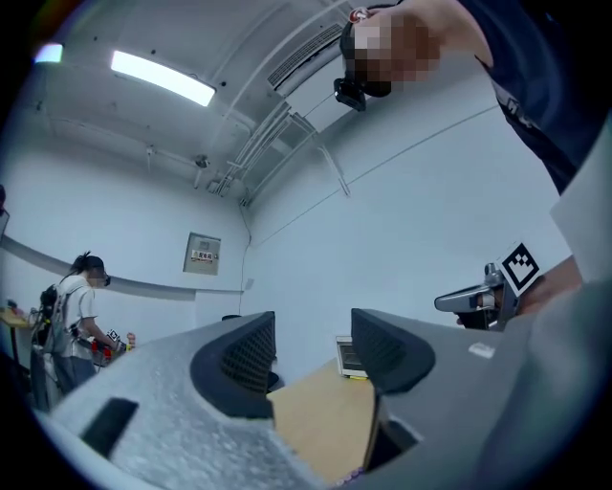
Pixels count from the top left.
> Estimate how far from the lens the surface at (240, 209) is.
Around 2.45 m.
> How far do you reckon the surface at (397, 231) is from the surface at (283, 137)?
Around 1.87 m.
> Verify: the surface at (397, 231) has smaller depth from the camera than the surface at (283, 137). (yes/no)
Yes.
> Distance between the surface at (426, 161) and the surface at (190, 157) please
Around 2.67 m.
